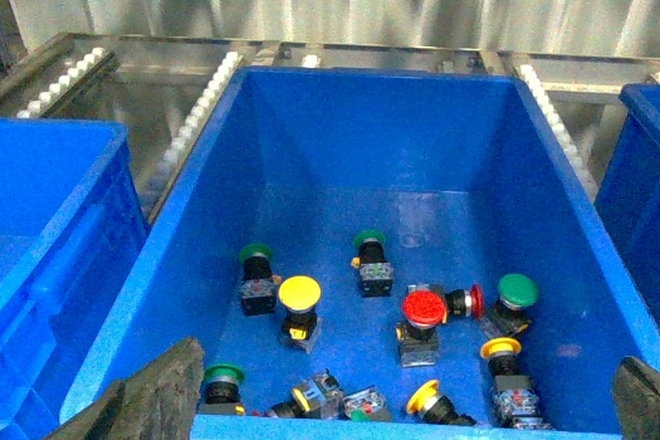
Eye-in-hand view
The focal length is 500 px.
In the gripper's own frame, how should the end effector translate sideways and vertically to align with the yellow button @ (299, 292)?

left 62 mm; down 203 mm

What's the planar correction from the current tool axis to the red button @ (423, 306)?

right 54 mm; down 209 mm

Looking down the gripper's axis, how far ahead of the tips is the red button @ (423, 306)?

301 mm

